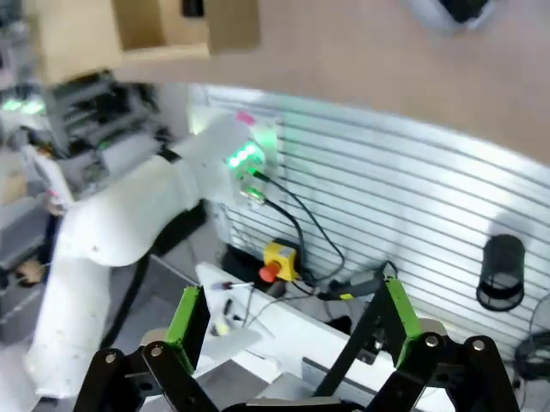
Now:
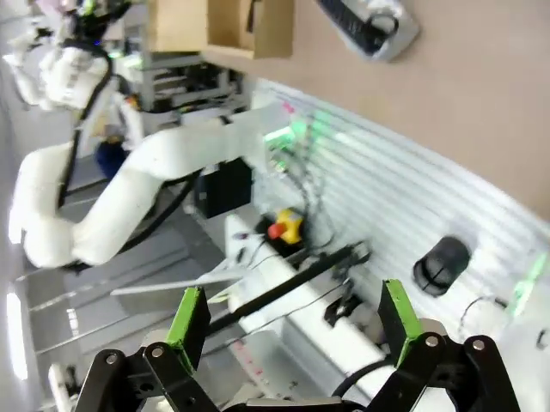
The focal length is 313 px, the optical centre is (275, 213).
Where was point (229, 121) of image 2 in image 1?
[173, 155]
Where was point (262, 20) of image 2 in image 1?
out of view
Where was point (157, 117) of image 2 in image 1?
[77, 161]
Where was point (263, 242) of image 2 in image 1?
[253, 290]
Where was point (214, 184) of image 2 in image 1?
hidden
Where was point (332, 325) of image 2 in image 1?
[370, 362]
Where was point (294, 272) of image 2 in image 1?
[306, 316]
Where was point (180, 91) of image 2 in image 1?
[93, 127]
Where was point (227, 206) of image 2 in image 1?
[177, 236]
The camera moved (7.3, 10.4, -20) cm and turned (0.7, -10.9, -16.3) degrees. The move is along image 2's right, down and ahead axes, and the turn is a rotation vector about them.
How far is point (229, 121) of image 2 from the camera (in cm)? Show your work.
Same point in image 1: (173, 155)
Lens distortion: small
Without the rotation = (173, 155) rotated by (-0.7, 10.9, 16.3) degrees = (254, 144)
Parallax in x = 254 − 229 = 25 px
Pixels from centre = 254 − 275 = -21 px
Depth = (focal length × move right − pixels from centre × move ahead) / parallax = (313 × 7.3 − (-21) × (-20)) / 25 = (2284.9 − 420) / 25 = 1864.9 / 25 = 74.6 cm
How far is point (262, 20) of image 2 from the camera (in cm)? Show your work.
Same point in image 1: out of view, so can't triangulate
Estimated depth ≈ 45.8 cm
